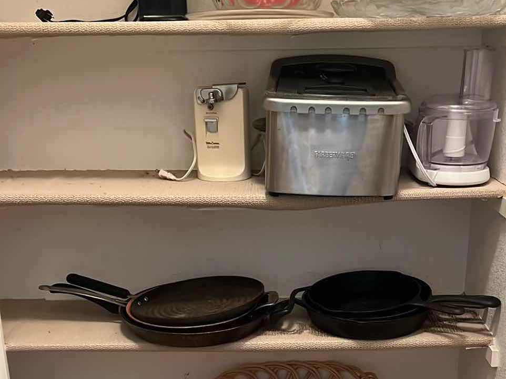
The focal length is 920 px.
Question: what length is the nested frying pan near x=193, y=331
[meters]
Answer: 0.465

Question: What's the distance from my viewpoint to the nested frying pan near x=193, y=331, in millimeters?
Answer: 1714

